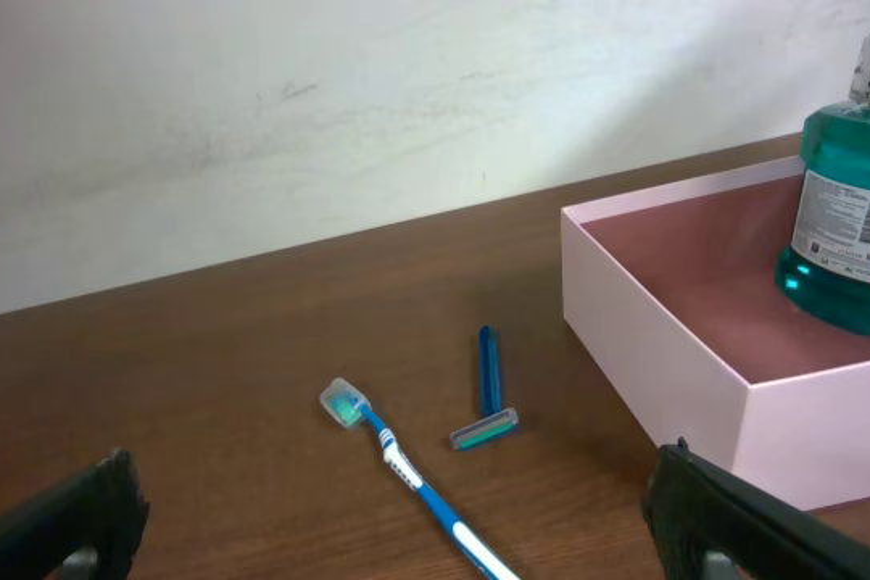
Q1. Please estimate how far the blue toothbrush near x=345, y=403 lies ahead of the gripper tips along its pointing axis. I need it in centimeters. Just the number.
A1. 21.4

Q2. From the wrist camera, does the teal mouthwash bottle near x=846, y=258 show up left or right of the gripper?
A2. right

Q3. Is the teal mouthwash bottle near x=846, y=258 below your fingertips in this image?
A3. no

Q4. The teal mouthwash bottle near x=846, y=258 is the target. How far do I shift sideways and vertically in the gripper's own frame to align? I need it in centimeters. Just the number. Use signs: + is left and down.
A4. (-27.6, 5.0)

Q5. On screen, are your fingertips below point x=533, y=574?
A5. no

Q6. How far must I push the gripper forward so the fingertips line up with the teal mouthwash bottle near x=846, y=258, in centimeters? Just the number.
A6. 22.6

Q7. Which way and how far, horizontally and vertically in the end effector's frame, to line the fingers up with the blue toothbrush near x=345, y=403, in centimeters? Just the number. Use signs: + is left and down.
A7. (3.6, 15.2)

